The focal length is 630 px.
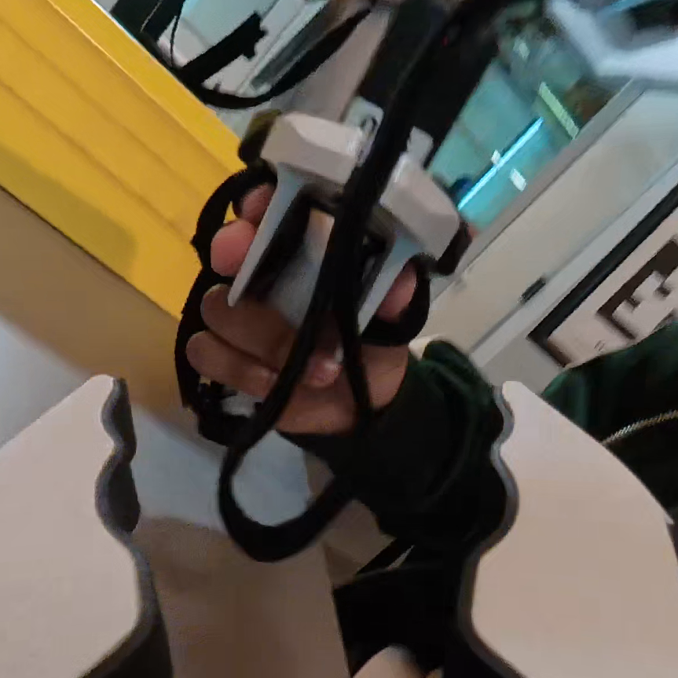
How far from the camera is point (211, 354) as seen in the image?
0.819ft

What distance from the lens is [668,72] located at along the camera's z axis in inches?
145.78

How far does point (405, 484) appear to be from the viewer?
1.094 feet

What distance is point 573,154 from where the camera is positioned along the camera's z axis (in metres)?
4.03

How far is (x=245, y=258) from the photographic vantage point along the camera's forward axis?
0.20 m

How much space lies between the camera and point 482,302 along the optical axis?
3.81m

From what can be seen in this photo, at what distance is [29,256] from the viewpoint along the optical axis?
0.35m

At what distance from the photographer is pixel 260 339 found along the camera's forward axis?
237 millimetres
